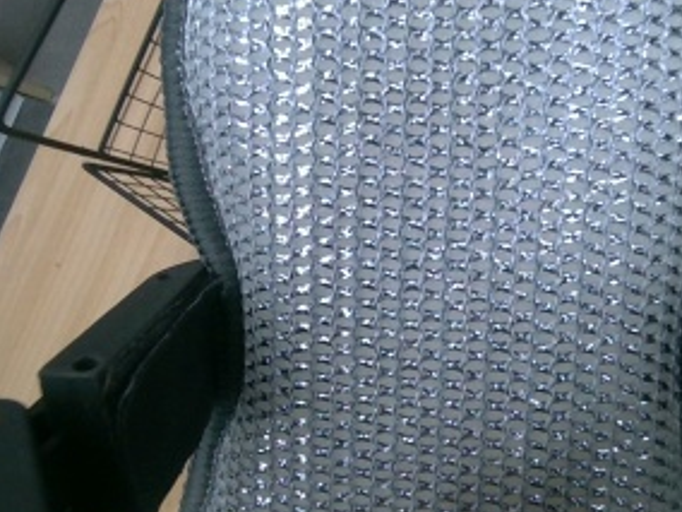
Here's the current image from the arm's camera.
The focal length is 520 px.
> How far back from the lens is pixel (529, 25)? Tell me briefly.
Looks like 6.9 cm.
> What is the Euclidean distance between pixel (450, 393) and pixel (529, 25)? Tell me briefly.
Straight line: 5.4 cm.
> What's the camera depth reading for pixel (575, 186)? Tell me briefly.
About 7.1 cm from the camera.
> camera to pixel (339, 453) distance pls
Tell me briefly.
Estimated at 8.0 cm.
